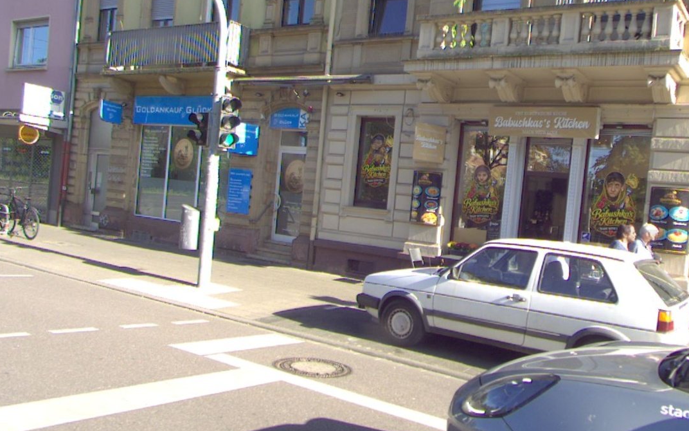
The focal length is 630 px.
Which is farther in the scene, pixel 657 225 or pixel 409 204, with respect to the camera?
pixel 409 204

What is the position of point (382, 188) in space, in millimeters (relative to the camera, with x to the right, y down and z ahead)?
(969, -627, 15680)

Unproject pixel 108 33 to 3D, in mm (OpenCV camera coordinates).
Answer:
(-6870, -5162, 20044)

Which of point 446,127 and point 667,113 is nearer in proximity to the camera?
point 667,113

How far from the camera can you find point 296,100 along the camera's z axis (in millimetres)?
14612

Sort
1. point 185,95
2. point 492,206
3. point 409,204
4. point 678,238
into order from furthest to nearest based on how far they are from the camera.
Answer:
point 185,95 → point 409,204 → point 492,206 → point 678,238

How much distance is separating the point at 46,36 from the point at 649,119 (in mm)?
21278

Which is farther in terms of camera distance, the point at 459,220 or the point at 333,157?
the point at 333,157

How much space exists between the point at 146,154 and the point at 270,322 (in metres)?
11.4

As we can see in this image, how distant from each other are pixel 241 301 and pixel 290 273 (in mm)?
3380

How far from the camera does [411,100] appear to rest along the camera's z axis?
12.7m

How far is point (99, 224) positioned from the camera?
18.8 m

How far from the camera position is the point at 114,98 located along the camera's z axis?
61.5 ft

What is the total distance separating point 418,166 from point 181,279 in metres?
4.80

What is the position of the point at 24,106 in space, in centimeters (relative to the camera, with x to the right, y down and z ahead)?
(-871, -289, 1901)

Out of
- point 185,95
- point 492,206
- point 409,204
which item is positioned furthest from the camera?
point 185,95

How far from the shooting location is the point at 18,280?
406 inches

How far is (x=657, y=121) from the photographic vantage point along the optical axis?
9642 mm

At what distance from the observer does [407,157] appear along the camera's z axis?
12.7 meters

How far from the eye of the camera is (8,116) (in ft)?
73.5

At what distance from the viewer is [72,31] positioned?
20.1 meters

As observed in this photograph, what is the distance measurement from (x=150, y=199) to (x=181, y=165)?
1589mm

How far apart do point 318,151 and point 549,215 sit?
6174mm
